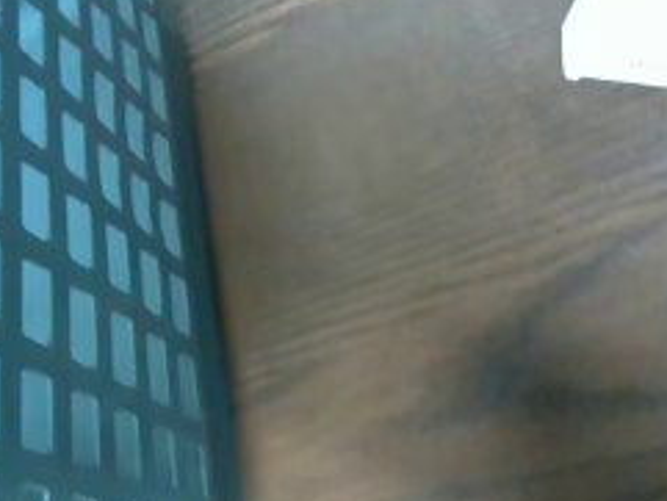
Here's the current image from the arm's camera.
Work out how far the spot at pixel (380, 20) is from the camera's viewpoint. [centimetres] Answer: 43.0 cm
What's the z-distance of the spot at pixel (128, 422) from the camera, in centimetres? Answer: 28.7 cm
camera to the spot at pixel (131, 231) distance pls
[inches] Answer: 13.2 in
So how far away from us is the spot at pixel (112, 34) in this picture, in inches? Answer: 14.9 in
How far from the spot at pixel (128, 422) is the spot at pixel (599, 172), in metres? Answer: 0.199 m
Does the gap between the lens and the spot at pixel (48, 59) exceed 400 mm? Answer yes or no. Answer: no
